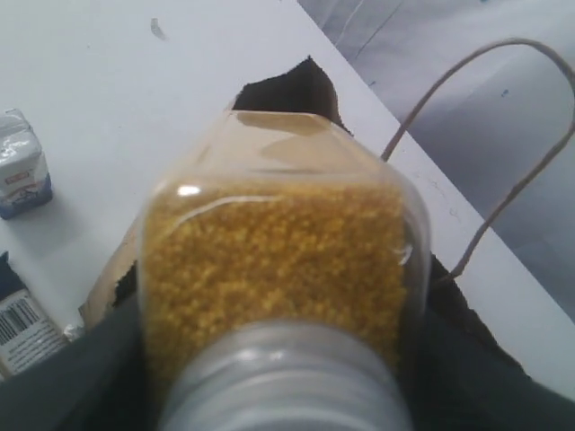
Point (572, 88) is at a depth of 544 mm.
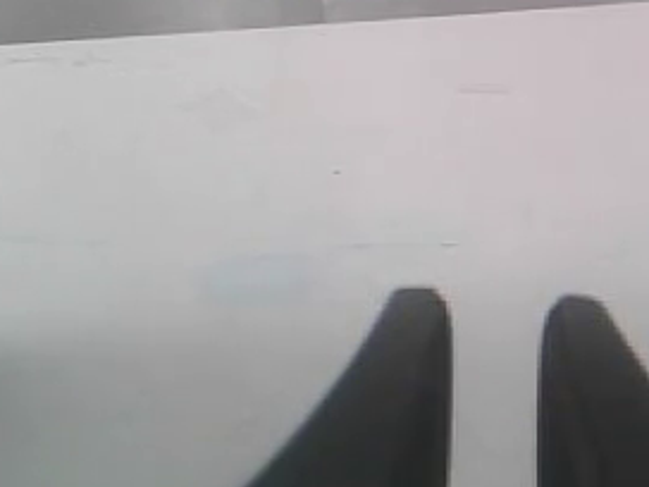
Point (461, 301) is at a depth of 477 mm.
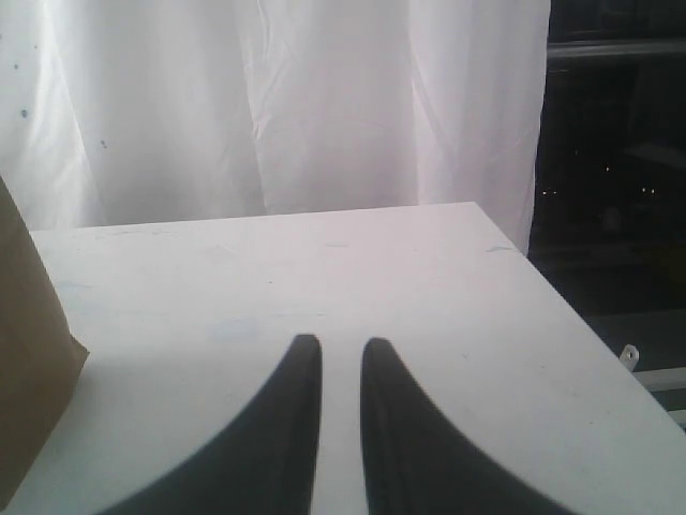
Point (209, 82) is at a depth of 752 mm.
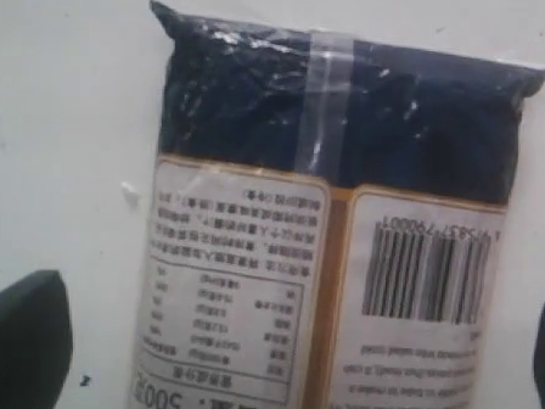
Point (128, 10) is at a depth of 153 mm.
